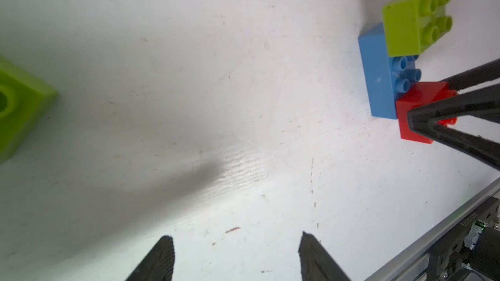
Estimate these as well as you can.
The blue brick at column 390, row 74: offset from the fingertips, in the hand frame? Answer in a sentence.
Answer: The TCP reaches the blue brick at column 390, row 74 after a tool-frame translation of 0.105 metres right, 0.050 metres up and 0.086 metres forward.
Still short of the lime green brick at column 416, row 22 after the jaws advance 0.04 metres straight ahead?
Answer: Yes.
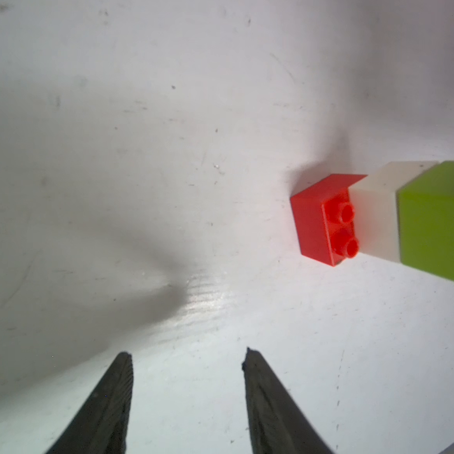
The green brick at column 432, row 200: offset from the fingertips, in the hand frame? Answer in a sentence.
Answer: The TCP reaches the green brick after a tool-frame translation of 0.080 metres right, 0.054 metres up and 0.018 metres forward.
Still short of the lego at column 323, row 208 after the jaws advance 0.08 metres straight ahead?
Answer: No.
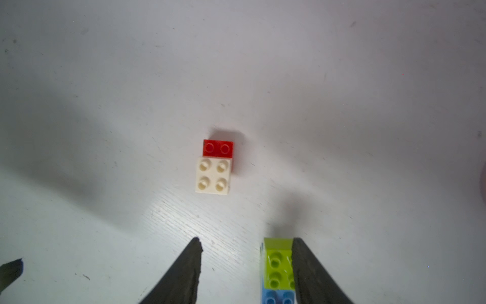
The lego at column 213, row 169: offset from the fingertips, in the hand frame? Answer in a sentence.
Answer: The TCP reaches the lego at column 213, row 169 after a tool-frame translation of 0.027 metres left, 0.005 metres up and 0.070 metres forward.
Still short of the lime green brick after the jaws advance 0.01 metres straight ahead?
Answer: Yes.
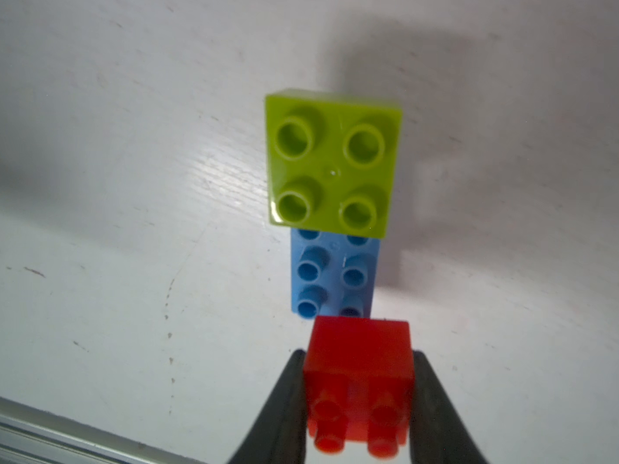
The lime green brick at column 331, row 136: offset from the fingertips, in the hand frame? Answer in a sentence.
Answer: The TCP reaches the lime green brick at column 331, row 136 after a tool-frame translation of 0.005 metres left, 0.070 metres up and 0.006 metres forward.
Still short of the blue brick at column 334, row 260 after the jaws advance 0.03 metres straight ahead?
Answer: No.
